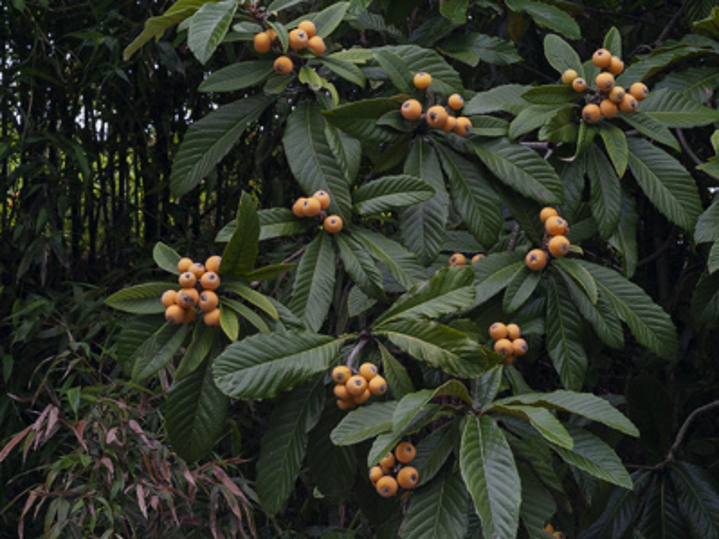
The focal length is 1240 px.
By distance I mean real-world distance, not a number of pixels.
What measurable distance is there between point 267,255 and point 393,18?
1.54 ft

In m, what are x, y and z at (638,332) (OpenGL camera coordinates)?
(0.33, -0.07, -1.43)

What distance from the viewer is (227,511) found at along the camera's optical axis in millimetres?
2210

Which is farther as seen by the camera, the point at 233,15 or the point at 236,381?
the point at 233,15

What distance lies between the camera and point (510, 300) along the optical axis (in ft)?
4.64

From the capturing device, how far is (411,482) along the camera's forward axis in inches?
49.4

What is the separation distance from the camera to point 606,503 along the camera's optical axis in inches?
65.6

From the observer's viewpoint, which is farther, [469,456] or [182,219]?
[182,219]

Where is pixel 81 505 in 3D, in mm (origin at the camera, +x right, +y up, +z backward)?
(-459, -392, -2125)

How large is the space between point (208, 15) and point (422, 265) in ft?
1.21

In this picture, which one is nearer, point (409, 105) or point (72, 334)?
point (409, 105)

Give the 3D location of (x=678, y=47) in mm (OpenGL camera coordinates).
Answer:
(411, 286, -1571)

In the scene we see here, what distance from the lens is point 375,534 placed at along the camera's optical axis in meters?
1.51

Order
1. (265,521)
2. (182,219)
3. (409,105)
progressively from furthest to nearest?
1. (182,219)
2. (265,521)
3. (409,105)

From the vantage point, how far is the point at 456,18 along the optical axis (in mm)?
1693

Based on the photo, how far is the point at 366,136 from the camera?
1453mm

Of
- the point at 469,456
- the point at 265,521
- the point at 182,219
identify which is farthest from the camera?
the point at 182,219

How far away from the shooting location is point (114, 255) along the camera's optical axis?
272cm

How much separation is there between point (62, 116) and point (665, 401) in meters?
1.56

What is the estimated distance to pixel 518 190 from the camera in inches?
57.1

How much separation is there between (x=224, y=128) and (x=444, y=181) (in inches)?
10.4

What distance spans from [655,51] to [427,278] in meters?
0.51

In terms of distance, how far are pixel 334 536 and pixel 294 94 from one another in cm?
62
